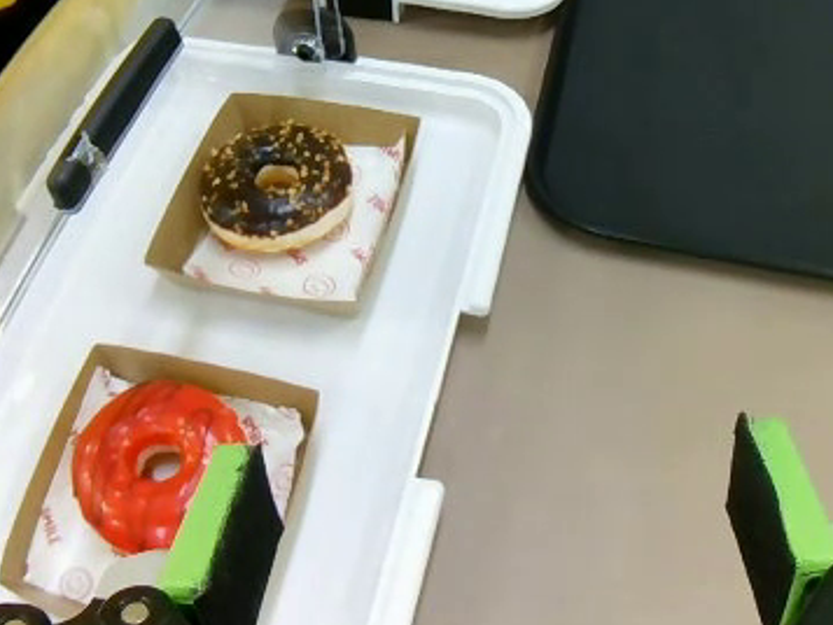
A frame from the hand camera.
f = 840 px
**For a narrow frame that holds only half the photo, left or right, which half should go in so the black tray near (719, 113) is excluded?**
Left

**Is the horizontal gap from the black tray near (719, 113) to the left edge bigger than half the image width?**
Yes

